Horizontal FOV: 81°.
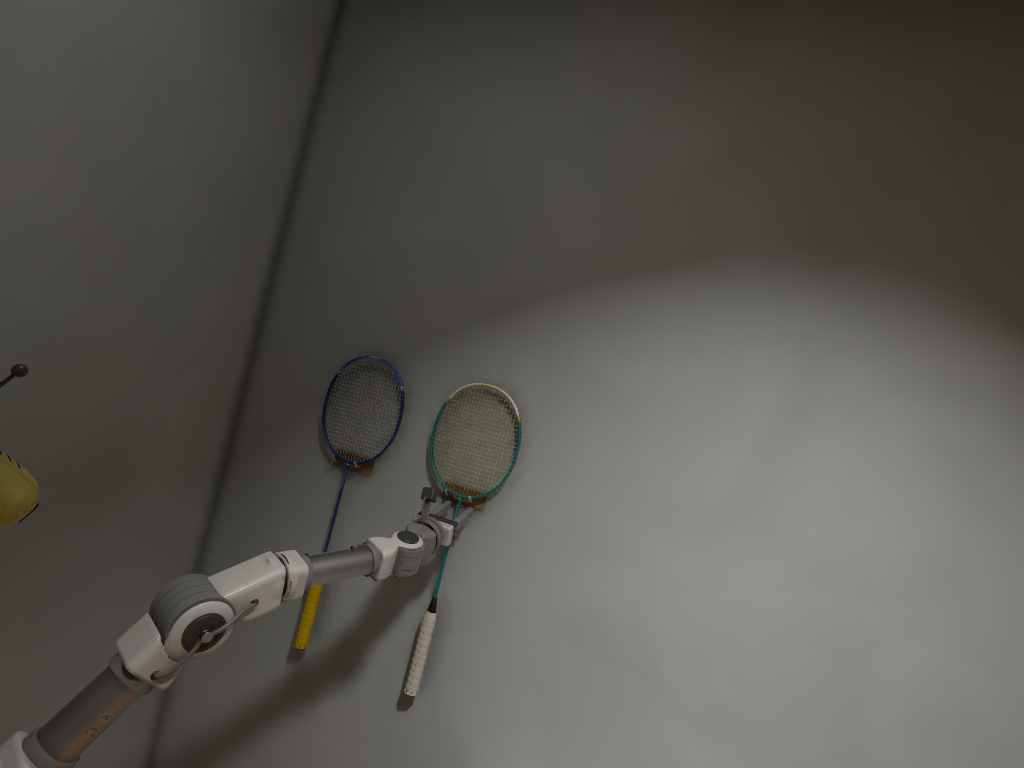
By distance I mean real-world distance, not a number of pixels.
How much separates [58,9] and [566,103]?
2.981 ft

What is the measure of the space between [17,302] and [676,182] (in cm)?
120.1

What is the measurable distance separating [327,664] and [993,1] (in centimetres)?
189.5

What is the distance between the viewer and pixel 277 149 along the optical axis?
1419 mm

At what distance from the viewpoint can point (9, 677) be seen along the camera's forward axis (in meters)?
1.095

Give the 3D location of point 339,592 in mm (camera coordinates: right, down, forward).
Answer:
(-395, 477, 1376)

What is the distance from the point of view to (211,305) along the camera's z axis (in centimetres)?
133.9

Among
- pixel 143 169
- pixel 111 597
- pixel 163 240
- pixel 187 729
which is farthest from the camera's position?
pixel 187 729

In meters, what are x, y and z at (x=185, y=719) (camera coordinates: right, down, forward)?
(-0.793, 0.815, 1.461)

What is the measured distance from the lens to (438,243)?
4.520 feet

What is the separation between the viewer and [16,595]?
1.072 meters

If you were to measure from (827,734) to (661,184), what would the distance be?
3.587ft

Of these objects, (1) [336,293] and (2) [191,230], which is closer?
(2) [191,230]

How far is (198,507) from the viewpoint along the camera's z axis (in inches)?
56.79

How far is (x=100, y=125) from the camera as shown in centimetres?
102.4

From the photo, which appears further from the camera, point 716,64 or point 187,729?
point 187,729

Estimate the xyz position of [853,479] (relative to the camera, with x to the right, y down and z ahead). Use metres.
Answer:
(0.631, 0.176, 1.111)

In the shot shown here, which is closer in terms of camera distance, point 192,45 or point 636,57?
point 192,45

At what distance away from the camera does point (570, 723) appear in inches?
47.79

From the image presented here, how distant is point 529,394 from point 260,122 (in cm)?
86.0

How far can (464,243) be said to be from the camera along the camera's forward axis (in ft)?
4.462

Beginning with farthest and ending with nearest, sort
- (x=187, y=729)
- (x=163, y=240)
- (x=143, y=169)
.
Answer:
1. (x=187, y=729)
2. (x=163, y=240)
3. (x=143, y=169)

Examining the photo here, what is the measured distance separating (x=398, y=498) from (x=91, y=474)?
0.593 metres
